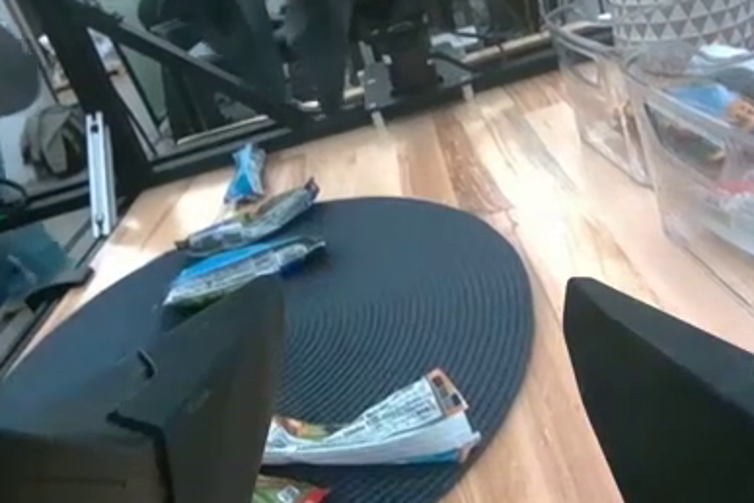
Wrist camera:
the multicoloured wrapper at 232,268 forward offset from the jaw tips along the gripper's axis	0.34 metres
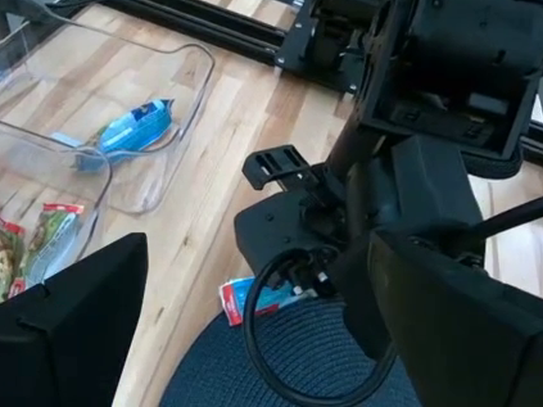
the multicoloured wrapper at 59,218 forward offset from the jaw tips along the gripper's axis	0.24 metres
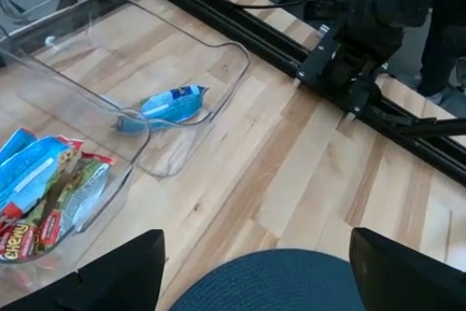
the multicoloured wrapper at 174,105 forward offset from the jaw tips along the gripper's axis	0.36 metres
